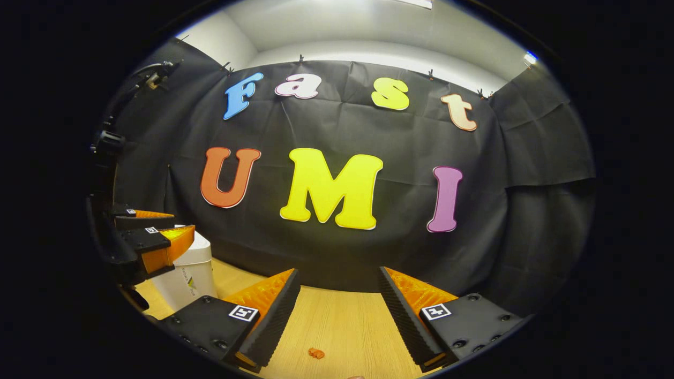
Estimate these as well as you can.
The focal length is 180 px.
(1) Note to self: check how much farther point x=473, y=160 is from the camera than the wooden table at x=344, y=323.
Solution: ~220 millimetres
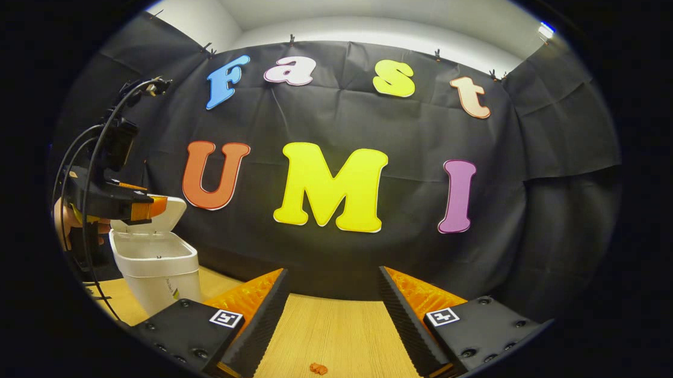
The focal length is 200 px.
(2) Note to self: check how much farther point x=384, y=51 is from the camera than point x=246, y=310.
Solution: ~621 millimetres
